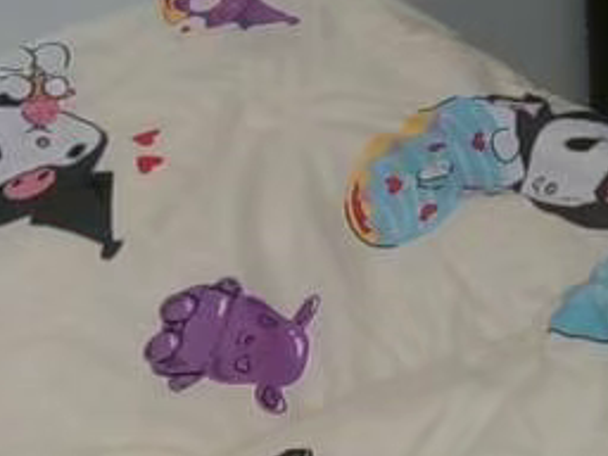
Comparing the surface at (504, 286) and the quilt at (117, 250), the smaller distance from the camera belongs to the surface at (504, 286).
The surface at (509, 252) and the surface at (428, 414) differ in depth, and the closer of them is the surface at (428, 414).
Of the surface at (127, 229) and the surface at (497, 388), the lower depth value goes to the surface at (497, 388).
The camera is separated from the surface at (217, 340) by 58.9cm.
